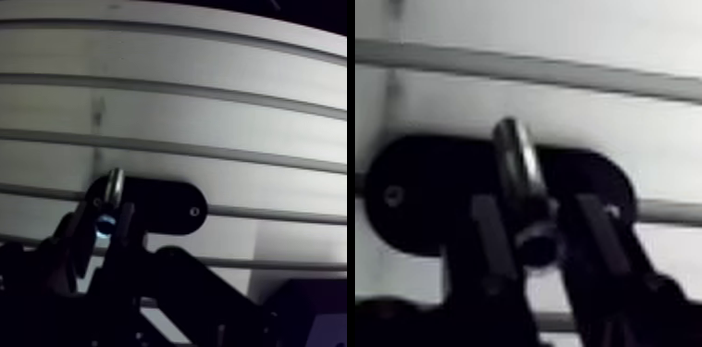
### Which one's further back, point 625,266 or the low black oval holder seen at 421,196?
the low black oval holder seen at 421,196

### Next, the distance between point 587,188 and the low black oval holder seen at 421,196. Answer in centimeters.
6.2 centimeters

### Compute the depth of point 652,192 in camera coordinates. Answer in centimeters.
32.2 centimeters

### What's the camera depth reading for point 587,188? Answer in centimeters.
30.4 centimeters

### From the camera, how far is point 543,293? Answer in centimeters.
32.3 centimeters

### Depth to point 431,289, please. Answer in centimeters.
31.3 centimeters

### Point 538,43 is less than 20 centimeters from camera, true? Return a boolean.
false

